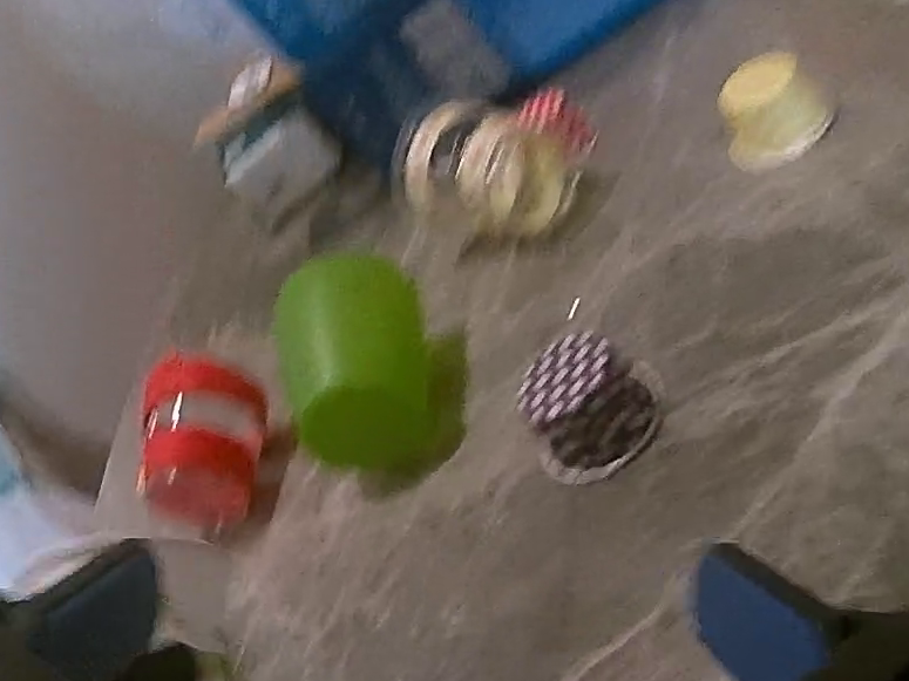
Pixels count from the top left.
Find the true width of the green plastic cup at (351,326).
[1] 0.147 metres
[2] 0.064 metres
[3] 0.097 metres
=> 2
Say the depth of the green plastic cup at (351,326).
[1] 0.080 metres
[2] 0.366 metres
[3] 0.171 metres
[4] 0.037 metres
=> 2
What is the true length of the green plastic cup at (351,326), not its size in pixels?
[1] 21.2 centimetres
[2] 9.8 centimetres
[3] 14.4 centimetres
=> 2
